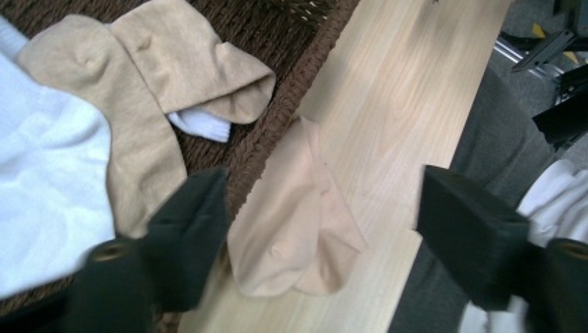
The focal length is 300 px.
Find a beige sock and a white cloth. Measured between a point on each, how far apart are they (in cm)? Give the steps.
Beige sock: pixel (199, 72), depth ≈ 22.0 cm
White cloth: pixel (56, 215), depth ≈ 20.0 cm
Offset across the image ≈ 13.6 cm
Depth offset = 22.0 - 20.0 = 2.0 cm
Straight-line distance = √(offset across the image² + depth offset²) = √(13.6² + 2.0²) = 13.7 cm
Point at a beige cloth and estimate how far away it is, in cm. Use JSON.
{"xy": [297, 243], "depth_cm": 25.2}
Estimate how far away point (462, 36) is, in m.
0.325
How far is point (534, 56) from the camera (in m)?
0.249
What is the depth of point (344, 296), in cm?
25.5
